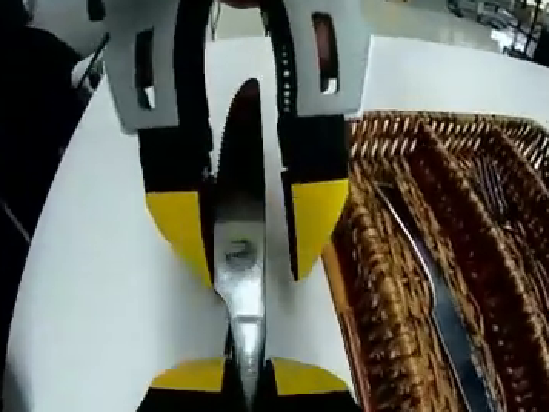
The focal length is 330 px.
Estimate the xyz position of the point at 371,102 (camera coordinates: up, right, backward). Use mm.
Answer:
(114, 108, -336)

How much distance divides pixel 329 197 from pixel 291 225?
1.7 centimetres

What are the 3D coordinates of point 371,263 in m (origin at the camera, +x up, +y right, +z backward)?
(-0.027, 0.047, -0.149)

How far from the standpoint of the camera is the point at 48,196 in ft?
0.797

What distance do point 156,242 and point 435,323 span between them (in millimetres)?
188

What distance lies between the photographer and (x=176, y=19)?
84 millimetres

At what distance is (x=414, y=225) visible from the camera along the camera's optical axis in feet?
0.712

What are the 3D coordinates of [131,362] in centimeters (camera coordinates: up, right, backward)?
(-8.8, -7.9, -15.5)

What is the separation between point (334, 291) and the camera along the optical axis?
188mm

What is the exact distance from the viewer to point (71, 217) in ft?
0.741

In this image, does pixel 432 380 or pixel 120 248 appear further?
pixel 120 248

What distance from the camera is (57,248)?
0.672ft

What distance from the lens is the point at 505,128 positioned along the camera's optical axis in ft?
0.812

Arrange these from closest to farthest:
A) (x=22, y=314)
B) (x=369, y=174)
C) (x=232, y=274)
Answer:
(x=232, y=274)
(x=22, y=314)
(x=369, y=174)

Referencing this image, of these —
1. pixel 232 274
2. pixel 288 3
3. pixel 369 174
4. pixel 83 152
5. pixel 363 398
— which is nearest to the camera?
pixel 288 3

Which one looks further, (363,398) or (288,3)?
(363,398)

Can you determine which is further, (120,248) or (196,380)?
(120,248)

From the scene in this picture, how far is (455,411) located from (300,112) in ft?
0.558

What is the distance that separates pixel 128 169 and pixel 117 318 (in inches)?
5.48

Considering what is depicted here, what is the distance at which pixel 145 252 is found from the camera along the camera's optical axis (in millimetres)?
205

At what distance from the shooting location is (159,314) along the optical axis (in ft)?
0.579

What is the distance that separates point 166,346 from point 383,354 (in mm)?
116
